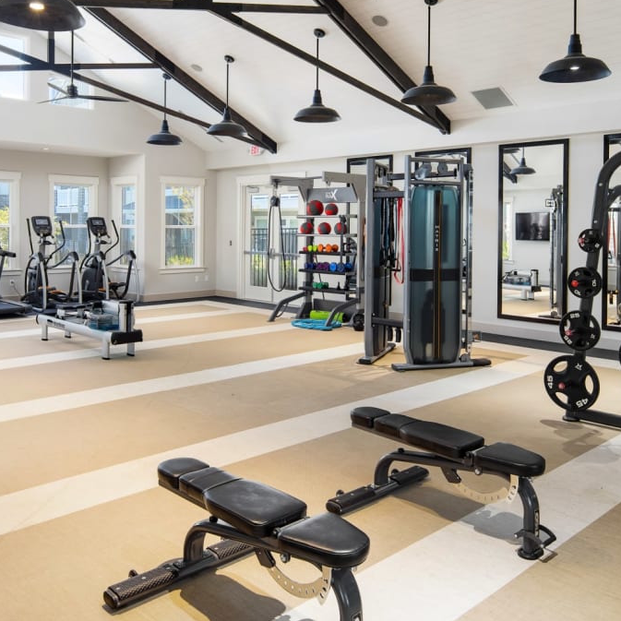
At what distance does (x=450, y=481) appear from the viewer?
3.30 m

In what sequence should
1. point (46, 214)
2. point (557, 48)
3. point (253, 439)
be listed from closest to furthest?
point (253, 439) < point (557, 48) < point (46, 214)

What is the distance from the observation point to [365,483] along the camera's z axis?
3639 millimetres

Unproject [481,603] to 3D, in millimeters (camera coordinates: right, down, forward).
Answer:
(635, 1087, 2507)

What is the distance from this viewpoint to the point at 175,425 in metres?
4.62

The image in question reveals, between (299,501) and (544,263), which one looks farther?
(544,263)

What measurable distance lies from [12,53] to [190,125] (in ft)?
11.8

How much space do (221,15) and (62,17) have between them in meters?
2.83

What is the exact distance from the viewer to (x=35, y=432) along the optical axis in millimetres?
4444

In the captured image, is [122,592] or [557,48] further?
[557,48]

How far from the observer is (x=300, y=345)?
25.9 feet

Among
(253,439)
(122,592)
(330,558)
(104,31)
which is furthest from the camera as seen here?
(104,31)

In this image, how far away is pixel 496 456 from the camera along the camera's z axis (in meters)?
2.94

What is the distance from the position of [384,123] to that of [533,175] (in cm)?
227

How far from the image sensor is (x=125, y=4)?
557 cm

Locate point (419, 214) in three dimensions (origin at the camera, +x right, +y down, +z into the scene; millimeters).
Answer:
(1072, -949, 6406)

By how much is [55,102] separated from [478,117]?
6.85 meters

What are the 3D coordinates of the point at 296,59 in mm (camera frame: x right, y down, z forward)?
(-181, -3296, 8417)

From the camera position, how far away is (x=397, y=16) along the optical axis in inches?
270

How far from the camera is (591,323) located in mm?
4686

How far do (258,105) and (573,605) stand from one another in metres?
8.96

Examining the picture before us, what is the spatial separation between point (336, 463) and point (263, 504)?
1.62 meters

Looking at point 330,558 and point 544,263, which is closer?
point 330,558
